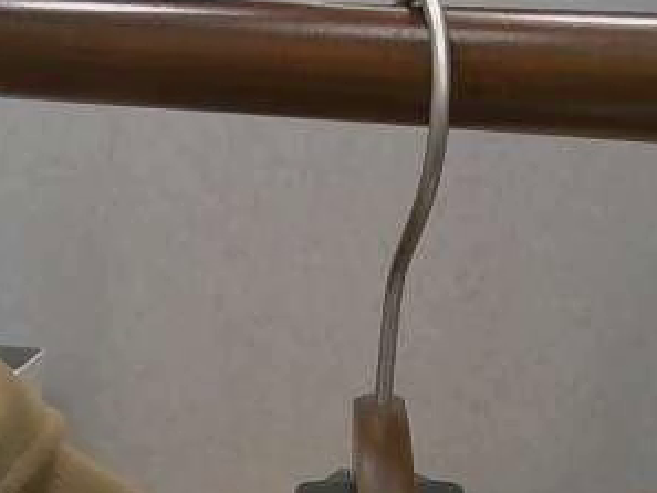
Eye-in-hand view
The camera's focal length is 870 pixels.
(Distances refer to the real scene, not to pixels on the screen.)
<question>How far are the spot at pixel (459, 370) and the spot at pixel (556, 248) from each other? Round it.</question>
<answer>About 0.3 metres.</answer>
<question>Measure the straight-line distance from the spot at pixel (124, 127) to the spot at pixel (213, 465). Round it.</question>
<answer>About 0.7 metres.</answer>
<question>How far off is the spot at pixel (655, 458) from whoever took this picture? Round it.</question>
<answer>About 1.8 metres.</answer>
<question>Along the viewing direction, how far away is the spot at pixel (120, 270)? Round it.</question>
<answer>About 1.8 metres.</answer>
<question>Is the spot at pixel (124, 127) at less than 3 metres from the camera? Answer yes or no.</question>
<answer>Yes.</answer>
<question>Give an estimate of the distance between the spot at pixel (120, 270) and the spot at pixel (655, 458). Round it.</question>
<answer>About 1.2 metres.</answer>
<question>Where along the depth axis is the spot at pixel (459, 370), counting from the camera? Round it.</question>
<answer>About 1.8 metres.</answer>
